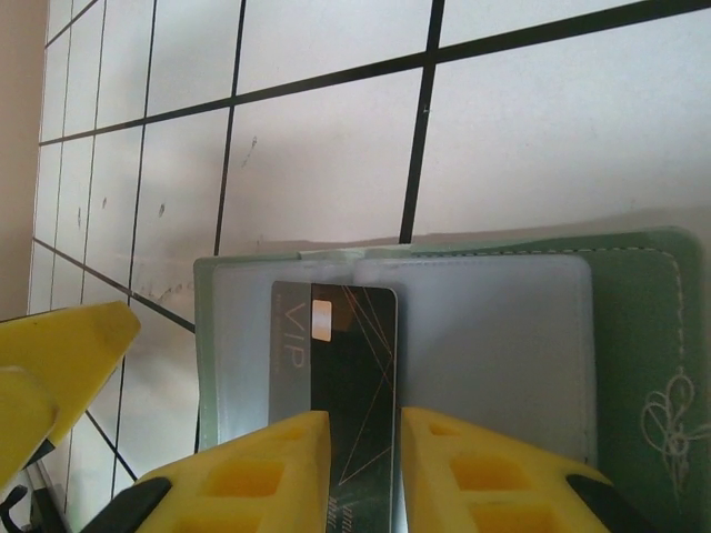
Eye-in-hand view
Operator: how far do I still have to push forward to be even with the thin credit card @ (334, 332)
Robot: 3.2 centimetres
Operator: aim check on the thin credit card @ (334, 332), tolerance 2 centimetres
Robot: yes
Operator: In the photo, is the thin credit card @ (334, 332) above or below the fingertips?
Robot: above
